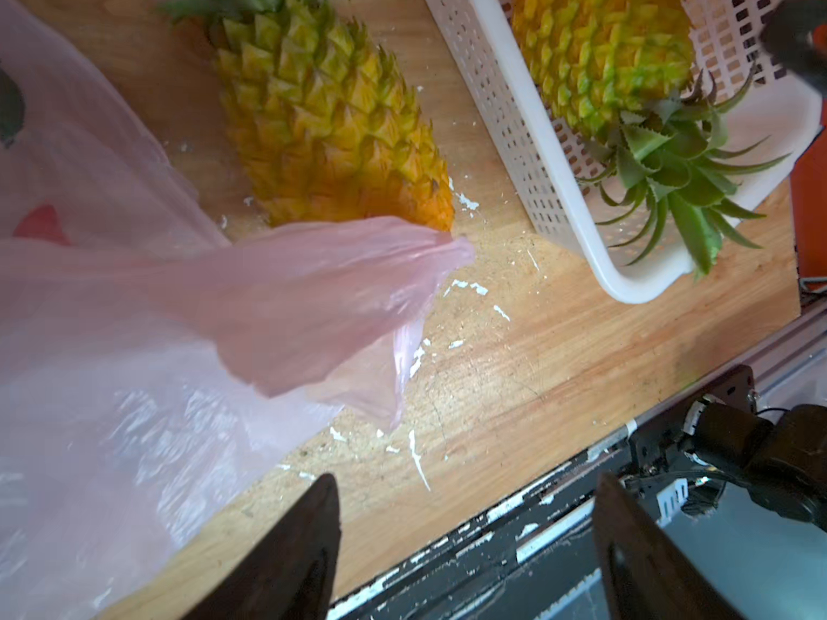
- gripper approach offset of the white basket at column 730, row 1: 0.304 meters.
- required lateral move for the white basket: Right.
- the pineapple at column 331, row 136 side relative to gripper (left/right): Left.
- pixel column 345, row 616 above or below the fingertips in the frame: Below.
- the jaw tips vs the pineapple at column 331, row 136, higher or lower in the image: Lower.
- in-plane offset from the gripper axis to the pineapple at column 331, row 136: Left by 0.059 meters, up by 0.071 meters.
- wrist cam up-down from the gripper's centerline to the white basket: Up by 0.150 meters.
